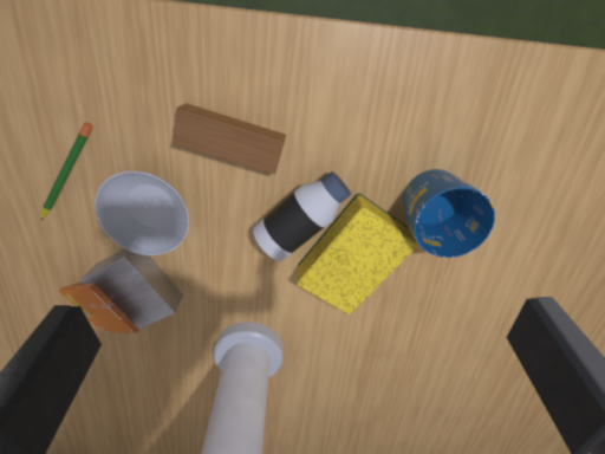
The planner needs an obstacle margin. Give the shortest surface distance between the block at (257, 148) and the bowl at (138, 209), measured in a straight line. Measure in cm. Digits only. 3.8
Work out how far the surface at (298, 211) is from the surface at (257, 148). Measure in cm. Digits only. 7.0
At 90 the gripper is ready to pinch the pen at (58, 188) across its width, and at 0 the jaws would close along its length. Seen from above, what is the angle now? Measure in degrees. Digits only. 51
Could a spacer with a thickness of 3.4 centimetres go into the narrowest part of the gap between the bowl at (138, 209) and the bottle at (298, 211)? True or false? True.
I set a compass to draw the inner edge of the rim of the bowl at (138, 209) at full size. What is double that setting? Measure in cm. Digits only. 9.1
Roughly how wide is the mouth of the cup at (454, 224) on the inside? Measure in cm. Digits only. 6.9
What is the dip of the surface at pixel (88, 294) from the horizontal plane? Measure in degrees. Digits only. 28
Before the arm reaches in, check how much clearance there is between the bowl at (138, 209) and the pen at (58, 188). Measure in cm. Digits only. 4.2
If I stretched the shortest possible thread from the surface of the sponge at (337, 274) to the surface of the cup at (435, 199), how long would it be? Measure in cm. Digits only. 0.7
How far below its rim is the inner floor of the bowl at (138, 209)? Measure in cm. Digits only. 2.3
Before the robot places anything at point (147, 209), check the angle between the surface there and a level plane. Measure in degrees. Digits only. 0
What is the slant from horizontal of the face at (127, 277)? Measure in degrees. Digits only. 0
